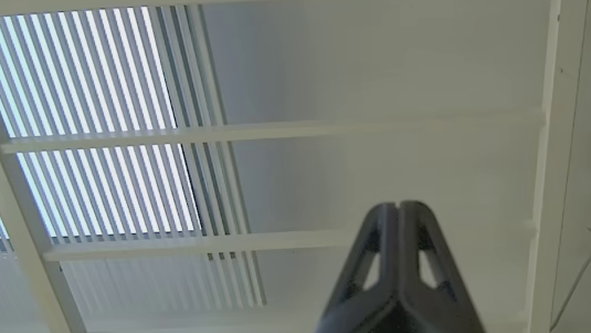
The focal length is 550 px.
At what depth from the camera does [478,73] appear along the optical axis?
95.6 centimetres

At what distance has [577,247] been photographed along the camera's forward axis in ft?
3.281

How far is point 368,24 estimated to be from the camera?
939 millimetres

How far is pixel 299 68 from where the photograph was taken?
99.1 centimetres

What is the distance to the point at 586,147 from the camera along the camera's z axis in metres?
0.910

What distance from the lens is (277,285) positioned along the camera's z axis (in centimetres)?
118.3

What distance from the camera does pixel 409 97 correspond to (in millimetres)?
985

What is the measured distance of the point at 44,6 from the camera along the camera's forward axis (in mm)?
758

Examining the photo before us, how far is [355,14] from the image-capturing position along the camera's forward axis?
0.934 m
